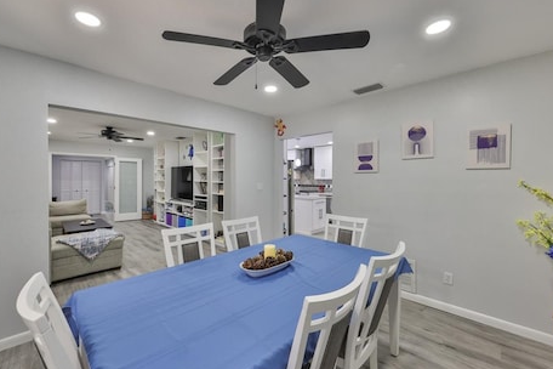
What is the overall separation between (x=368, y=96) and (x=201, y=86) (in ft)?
7.17

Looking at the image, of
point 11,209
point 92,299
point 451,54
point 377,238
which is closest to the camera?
point 92,299

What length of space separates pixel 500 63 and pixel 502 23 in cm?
84

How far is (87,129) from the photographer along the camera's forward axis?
539cm

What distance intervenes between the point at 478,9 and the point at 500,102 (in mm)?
1248

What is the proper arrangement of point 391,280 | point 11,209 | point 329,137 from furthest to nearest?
point 329,137 → point 11,209 → point 391,280

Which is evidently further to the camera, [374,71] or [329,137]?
[329,137]

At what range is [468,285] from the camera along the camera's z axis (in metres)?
2.85

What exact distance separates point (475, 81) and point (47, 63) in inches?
165

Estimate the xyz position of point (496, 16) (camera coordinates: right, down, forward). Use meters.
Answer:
(1.50, -1.17, 1.87)

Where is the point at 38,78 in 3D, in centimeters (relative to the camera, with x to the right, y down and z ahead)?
(-219, -97, 205)

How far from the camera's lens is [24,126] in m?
1.99

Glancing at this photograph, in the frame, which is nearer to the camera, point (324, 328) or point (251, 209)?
point (324, 328)

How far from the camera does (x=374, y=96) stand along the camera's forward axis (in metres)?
3.43

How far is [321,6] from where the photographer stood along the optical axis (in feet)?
5.36

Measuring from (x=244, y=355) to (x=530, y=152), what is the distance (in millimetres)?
3025

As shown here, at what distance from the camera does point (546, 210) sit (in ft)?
8.18

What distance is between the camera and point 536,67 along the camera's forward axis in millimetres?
2483

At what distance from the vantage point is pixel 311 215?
19.8 feet

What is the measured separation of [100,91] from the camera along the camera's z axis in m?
2.46

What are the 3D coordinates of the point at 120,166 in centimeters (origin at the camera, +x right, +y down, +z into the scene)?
(-511, -58, 766)

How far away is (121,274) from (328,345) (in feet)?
11.9

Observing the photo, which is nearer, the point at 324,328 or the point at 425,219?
the point at 324,328
